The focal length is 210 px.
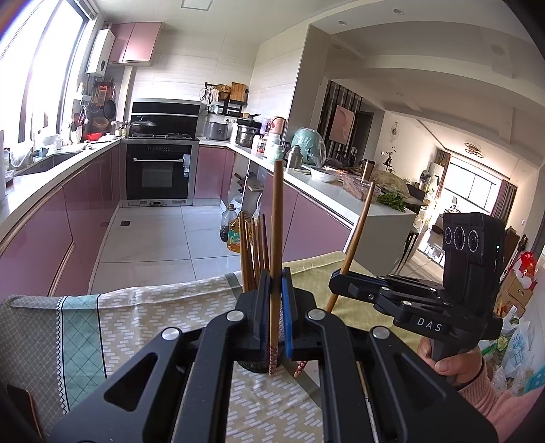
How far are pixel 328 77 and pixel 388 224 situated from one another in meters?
3.207

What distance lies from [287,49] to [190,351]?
243.3 cm

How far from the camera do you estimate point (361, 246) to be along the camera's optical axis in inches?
34.04

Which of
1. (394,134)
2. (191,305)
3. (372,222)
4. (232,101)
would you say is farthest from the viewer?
(394,134)

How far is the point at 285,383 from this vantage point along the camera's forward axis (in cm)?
24.4

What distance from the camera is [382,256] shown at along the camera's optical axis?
1.025 m

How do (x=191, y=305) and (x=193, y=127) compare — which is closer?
(x=191, y=305)

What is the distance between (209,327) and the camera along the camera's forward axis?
0.230 feet

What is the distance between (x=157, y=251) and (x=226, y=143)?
136.2cm

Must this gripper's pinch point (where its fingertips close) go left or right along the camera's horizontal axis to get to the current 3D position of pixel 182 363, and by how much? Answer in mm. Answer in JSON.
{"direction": "left", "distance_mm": 33}

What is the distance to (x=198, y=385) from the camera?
0.044m

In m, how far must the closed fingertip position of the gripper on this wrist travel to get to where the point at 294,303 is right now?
0.045

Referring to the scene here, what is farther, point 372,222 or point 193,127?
point 193,127

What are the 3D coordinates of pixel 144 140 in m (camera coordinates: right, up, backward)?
(-1.359, 0.841, -1.795)

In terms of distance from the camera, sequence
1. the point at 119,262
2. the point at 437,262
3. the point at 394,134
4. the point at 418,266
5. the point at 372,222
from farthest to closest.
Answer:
the point at 394,134
the point at 437,262
the point at 418,266
the point at 119,262
the point at 372,222

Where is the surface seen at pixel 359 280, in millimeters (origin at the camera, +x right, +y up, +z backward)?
(73, -52, -164)

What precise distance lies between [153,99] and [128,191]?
3.794 feet

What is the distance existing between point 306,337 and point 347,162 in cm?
301.7

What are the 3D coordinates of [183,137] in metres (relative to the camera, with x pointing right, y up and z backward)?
(-1.033, 0.951, -2.099)

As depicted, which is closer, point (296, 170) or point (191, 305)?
point (191, 305)

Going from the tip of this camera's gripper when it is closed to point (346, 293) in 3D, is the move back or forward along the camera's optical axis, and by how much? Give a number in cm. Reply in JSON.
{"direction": "forward", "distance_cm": 3.8}

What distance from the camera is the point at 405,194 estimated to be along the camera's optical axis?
2029mm

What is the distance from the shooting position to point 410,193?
241.9 cm

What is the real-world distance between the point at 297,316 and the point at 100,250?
5.972ft

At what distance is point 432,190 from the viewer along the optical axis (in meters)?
5.361

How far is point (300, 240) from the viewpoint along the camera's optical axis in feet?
3.709

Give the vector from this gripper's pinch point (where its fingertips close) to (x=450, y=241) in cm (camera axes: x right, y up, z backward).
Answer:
(18.5, 1.3, -2.9)
